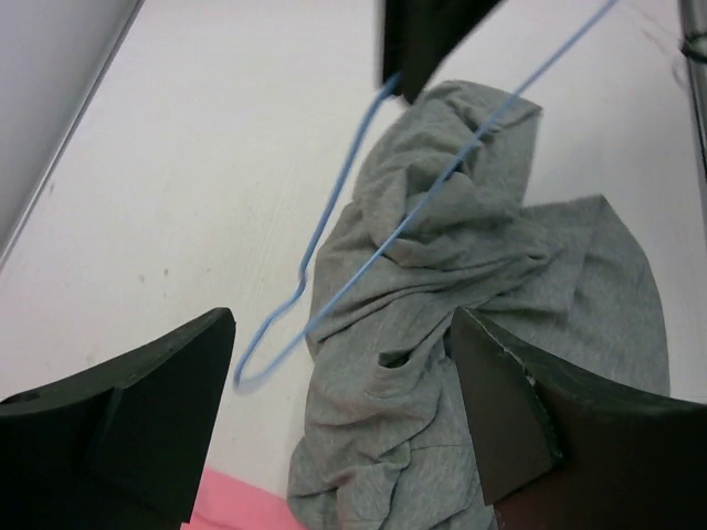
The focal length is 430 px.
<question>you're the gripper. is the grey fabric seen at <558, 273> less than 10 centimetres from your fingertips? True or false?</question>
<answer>False.</answer>
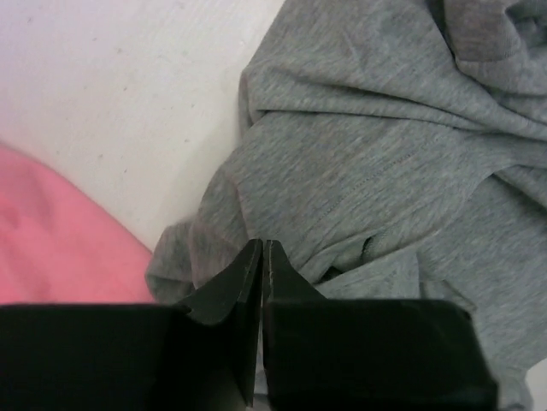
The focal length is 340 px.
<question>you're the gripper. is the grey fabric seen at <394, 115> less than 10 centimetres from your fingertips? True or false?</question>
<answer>True.</answer>
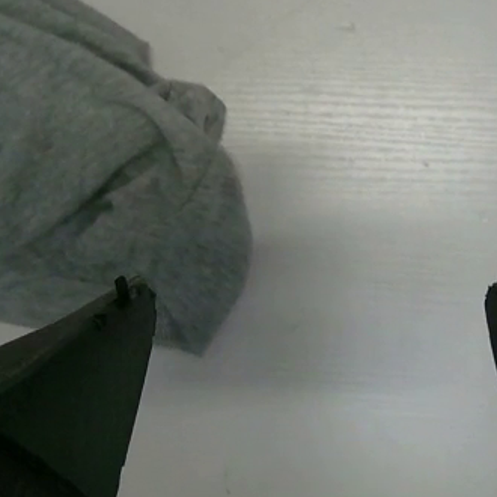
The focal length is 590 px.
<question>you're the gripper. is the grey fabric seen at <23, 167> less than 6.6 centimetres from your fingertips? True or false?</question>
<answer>False.</answer>
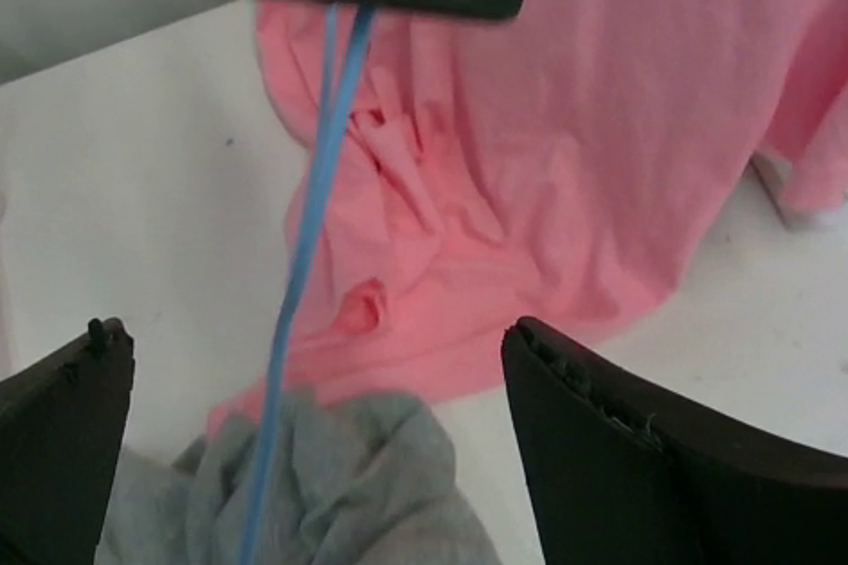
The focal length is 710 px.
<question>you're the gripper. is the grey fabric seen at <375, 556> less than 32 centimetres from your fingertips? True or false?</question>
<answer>True.</answer>
